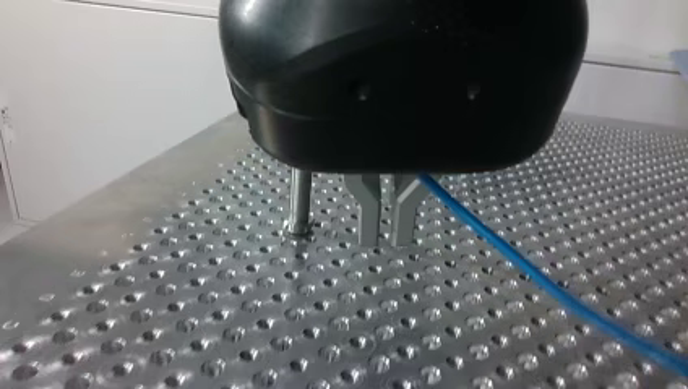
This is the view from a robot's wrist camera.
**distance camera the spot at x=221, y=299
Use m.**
0.223 metres

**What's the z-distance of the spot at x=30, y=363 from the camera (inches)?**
7.0 inches

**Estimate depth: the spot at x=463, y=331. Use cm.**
22.0 centimetres

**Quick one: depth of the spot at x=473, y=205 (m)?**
0.352 metres

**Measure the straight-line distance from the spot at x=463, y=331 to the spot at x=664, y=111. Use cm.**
109.9 centimetres

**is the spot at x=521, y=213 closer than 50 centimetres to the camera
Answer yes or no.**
yes

